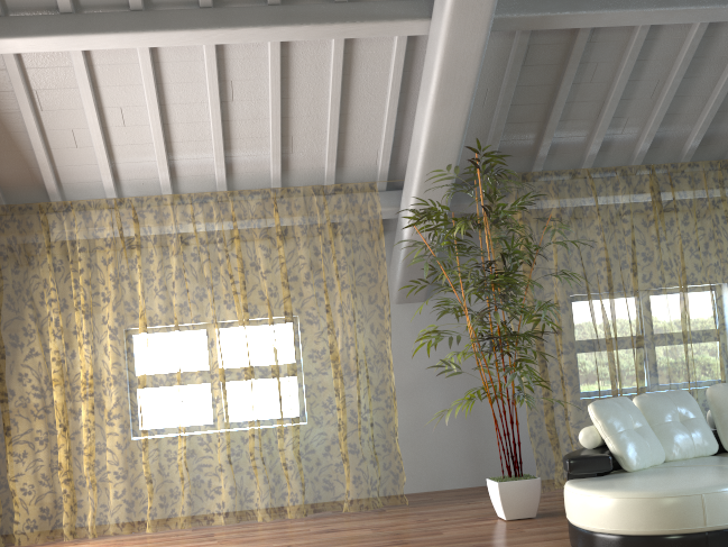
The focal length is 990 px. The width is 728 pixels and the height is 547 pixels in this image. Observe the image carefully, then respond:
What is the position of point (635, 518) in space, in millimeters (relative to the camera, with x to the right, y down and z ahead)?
(1293, 1165, 4696)

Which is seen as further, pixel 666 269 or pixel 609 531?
pixel 666 269

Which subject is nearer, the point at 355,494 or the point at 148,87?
the point at 148,87

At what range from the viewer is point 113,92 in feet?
22.7

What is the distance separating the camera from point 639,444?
553cm

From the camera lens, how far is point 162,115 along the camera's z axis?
7.17 meters

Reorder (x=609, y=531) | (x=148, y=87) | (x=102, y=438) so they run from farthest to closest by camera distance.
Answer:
(x=102, y=438)
(x=148, y=87)
(x=609, y=531)

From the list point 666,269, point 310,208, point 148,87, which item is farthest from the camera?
point 310,208

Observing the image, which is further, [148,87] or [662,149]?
[662,149]

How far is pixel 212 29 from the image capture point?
6.23 meters

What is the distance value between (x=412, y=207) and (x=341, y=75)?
116 centimetres

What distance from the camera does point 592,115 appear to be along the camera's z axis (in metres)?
7.81

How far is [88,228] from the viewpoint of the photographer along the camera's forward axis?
1559 cm

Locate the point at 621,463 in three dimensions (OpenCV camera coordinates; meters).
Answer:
(1.42, 1.04, 5.44)

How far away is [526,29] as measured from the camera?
658 centimetres

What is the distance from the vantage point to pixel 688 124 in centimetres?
806

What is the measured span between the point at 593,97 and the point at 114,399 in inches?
391

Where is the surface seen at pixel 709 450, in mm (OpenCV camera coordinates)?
(2069, 1062, 5927)

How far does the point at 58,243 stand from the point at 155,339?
237 centimetres

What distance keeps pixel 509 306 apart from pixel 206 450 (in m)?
9.24

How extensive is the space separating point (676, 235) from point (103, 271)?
852 centimetres

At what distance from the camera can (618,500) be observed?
476cm

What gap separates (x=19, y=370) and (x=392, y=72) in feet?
36.3
